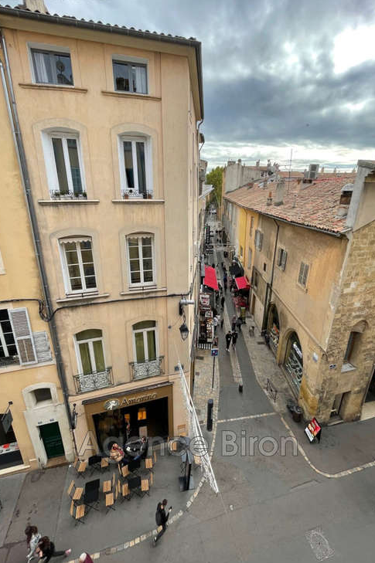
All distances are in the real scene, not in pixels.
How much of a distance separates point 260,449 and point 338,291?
26.0ft

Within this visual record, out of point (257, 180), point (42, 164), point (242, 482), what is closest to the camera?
point (42, 164)

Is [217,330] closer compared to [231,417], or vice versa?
[231,417]

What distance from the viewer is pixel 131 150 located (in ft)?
26.1

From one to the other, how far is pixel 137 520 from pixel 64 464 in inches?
153

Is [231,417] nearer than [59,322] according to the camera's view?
No

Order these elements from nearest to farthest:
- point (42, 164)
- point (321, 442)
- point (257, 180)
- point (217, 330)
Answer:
point (42, 164)
point (321, 442)
point (217, 330)
point (257, 180)

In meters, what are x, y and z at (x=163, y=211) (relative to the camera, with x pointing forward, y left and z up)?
(8.52, 0.80, 2.37)

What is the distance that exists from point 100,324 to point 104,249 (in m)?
2.71

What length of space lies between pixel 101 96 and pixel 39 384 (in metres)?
9.67

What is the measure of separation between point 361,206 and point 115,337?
10.3m

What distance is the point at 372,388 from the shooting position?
15458mm

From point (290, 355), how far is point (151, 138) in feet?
48.3

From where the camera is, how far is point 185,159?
812 centimetres

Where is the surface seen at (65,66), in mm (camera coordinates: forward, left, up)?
(6887, 3356, 5931)

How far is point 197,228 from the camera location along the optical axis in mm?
19777

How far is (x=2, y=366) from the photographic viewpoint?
28.8 ft

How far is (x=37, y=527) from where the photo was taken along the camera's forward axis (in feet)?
29.0

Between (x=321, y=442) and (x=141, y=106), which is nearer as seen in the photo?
(x=141, y=106)

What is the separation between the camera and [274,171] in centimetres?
3720

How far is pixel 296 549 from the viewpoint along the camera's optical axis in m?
8.29

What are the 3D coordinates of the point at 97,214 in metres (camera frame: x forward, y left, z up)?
(7.94, 2.81, 2.11)

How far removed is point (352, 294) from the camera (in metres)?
10.7
